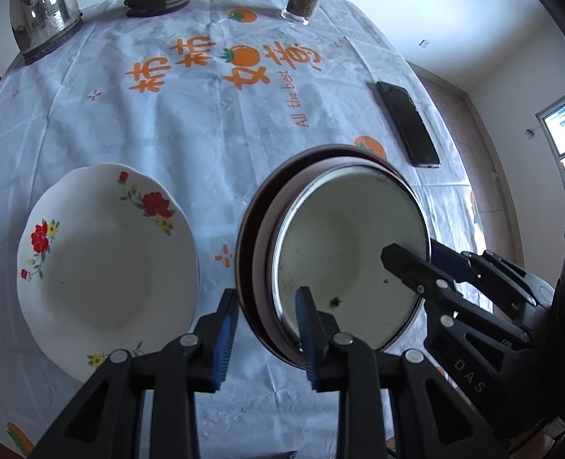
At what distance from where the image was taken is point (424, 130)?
0.323 m

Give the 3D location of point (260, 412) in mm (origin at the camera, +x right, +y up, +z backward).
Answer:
(-18, -174, -178)

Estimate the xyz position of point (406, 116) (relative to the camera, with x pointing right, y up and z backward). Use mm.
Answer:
(203, 182, -316)

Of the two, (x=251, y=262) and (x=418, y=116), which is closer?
(x=251, y=262)

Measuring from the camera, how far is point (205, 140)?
0.224 meters

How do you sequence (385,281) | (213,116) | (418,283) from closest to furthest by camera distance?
(418,283), (385,281), (213,116)

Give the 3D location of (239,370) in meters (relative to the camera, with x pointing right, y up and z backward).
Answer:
(-0.037, -0.126, -0.183)

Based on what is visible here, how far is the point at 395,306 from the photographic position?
137 mm

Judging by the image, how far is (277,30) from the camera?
30.6 cm

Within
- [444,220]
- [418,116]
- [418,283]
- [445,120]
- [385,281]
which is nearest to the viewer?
[418,283]

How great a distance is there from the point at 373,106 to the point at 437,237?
213 millimetres

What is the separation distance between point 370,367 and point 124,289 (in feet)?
0.612

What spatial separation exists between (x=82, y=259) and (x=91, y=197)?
56 millimetres

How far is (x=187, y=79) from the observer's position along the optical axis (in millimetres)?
236

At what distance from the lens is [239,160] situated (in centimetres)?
22.9

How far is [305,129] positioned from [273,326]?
229 mm

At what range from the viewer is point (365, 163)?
11.5 cm

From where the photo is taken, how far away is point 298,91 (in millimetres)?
274

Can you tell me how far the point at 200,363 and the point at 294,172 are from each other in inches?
3.49

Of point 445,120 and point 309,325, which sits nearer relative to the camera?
point 309,325

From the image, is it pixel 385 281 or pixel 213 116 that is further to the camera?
pixel 213 116

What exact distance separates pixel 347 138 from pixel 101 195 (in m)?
0.274

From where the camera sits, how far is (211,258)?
200mm
